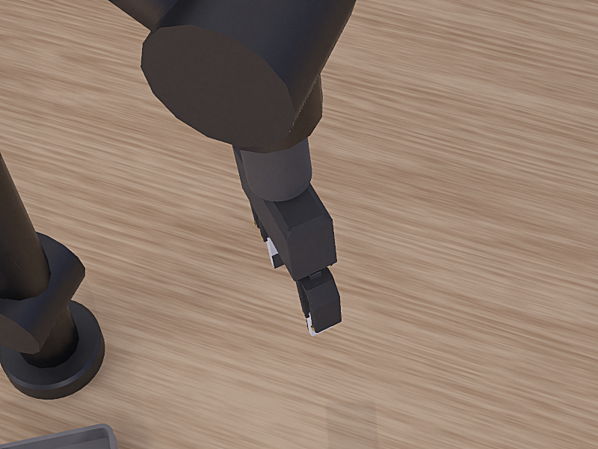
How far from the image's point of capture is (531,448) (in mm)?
1095

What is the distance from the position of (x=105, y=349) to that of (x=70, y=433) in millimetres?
124

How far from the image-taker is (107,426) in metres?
1.079

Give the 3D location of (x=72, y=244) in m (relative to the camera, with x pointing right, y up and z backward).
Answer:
(-0.289, -0.025, -1.249)

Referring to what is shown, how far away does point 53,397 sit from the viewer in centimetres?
112.3

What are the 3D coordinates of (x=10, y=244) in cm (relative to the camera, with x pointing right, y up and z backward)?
(-27.0, -1.9, -91.5)

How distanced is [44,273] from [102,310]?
0.210 meters

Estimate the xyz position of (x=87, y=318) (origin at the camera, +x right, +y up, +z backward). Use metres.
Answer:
(-0.249, -0.110, -1.150)

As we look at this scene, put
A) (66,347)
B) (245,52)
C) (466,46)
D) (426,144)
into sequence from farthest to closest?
(466,46) → (426,144) → (66,347) → (245,52)

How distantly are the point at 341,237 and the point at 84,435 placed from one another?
1.316 ft

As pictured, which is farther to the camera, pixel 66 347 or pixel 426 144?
pixel 426 144

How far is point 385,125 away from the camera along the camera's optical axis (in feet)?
4.442

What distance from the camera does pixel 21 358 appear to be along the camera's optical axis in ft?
3.680

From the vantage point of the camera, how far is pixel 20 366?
1117 mm

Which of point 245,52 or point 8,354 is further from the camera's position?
point 8,354

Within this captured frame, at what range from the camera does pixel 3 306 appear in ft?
3.210

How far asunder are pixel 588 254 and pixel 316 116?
2.443 ft

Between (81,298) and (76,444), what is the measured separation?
19.1 cm

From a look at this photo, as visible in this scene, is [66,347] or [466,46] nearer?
[66,347]

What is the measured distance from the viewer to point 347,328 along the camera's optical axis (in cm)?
118.0

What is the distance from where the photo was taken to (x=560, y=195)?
128.6 cm

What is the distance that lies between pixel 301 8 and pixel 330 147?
2.700 ft

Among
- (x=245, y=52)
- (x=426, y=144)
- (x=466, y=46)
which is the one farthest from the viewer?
(x=466, y=46)
